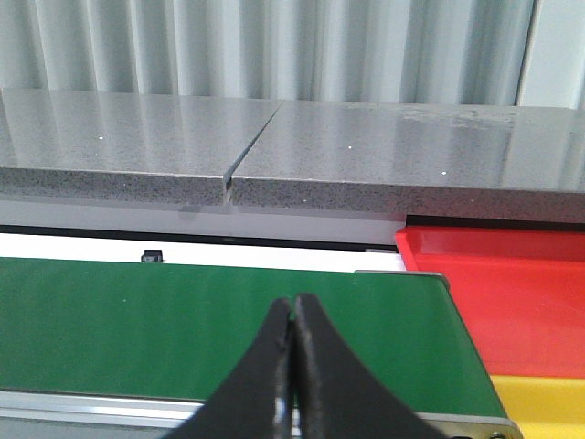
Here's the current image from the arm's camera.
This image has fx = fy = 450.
Going straight from the red tray seen at <512, 292> to the spot at pixel <208, 48> covers 90.3 centimeters.
Going straight from the spot at pixel <434, 17> to the spot at pixel <96, 322> covers 100.9 centimeters.
Going straight from the spot at pixel <123, 362> to the spot at pixel <189, 73> covers 95.6 centimeters.
